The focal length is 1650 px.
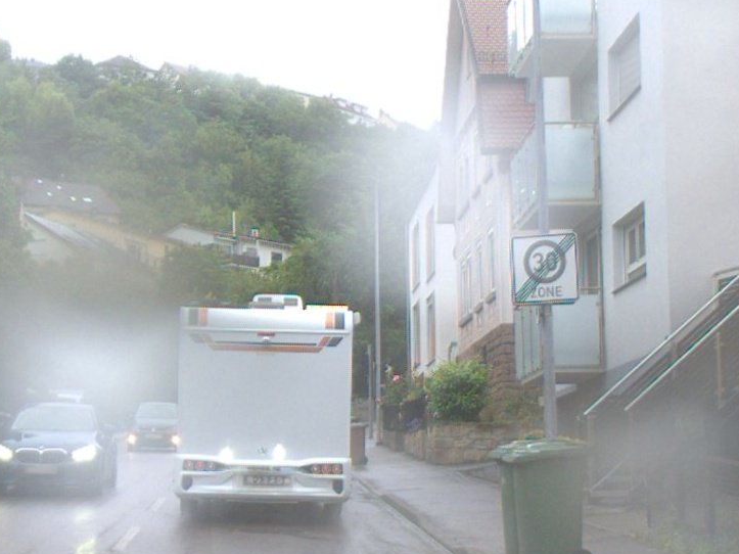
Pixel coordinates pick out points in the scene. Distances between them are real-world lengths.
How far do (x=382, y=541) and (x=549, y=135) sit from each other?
16984 millimetres

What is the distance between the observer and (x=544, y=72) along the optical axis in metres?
30.8

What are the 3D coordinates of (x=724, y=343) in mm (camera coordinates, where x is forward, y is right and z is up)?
(20863, 4435, -809)

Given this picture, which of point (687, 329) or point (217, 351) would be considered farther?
point (687, 329)

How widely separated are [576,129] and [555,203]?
4.24 feet

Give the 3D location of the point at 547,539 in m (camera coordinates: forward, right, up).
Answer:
(13.95, 1.51, -2.11)

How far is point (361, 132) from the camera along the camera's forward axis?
21.1m

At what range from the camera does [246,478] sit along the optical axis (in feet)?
65.5

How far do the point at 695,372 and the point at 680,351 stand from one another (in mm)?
1180

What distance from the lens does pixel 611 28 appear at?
1106 inches

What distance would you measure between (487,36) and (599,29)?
1386cm

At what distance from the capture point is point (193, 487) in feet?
65.9

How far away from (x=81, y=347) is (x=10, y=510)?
1305 inches

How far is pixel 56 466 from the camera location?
85.3 feet

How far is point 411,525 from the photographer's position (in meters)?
20.3

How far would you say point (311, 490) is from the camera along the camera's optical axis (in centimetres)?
2023

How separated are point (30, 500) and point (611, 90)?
38.0ft

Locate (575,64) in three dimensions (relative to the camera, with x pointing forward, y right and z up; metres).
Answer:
(30.42, 3.73, 3.64)

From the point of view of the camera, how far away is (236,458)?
20.2 m
